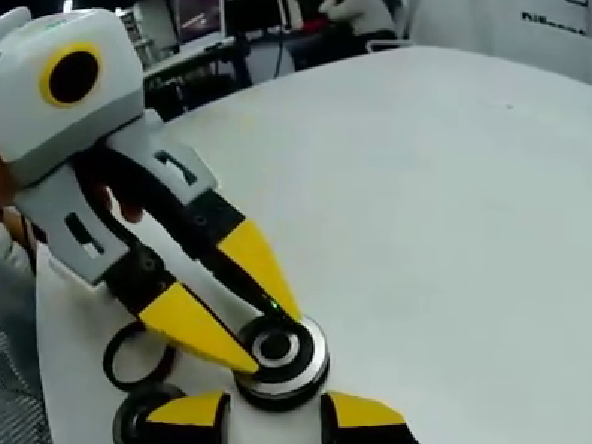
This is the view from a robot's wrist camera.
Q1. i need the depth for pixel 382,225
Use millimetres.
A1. 203 millimetres

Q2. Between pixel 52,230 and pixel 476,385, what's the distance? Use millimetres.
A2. 192 millimetres

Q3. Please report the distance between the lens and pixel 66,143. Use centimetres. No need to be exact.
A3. 11 centimetres

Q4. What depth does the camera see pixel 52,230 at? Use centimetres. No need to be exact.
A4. 10 centimetres

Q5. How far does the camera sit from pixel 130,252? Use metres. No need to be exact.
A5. 0.11 metres

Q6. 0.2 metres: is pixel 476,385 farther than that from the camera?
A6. nope

